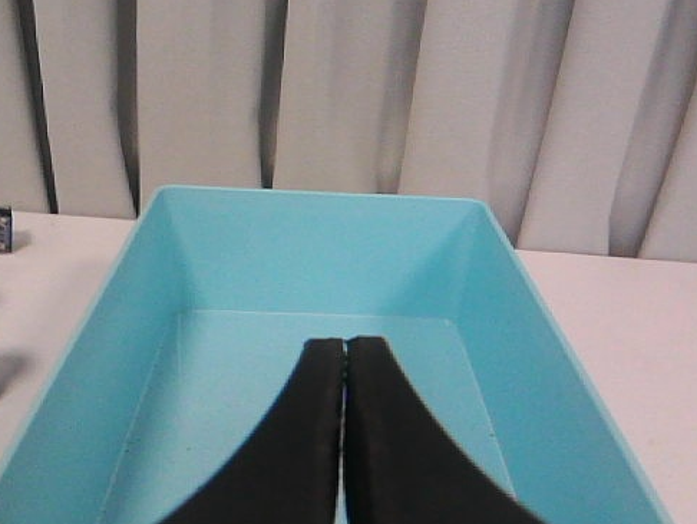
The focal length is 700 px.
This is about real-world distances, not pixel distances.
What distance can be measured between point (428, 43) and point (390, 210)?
0.520ft

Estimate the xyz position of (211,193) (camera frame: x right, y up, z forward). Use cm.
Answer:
(-9.7, 4.9, 49.9)

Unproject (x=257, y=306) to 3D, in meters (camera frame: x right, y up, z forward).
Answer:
(-0.069, -0.034, 0.537)

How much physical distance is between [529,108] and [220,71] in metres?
0.27

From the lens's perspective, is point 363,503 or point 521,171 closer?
point 363,503

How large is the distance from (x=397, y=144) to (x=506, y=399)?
0.29 m

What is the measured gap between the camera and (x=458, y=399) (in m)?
0.46

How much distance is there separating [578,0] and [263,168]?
308mm

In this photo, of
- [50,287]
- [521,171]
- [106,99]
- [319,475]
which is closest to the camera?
[319,475]

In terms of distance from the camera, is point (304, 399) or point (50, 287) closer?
point (304, 399)

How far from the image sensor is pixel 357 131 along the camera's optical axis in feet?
2.05

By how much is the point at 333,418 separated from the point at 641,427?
435 millimetres

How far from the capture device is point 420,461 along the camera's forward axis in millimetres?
78

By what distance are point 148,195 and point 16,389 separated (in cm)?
25.5

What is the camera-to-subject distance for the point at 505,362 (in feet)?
1.40

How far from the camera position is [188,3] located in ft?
1.83

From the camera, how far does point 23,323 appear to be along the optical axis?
1.697 feet

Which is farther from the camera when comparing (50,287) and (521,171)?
(521,171)

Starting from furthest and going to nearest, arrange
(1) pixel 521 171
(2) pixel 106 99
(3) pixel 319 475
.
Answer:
1. (1) pixel 521 171
2. (2) pixel 106 99
3. (3) pixel 319 475

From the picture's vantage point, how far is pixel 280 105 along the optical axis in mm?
618

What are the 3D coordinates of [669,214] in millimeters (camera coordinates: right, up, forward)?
(294, 44, 653)

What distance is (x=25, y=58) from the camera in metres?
0.60

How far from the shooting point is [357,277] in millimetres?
532
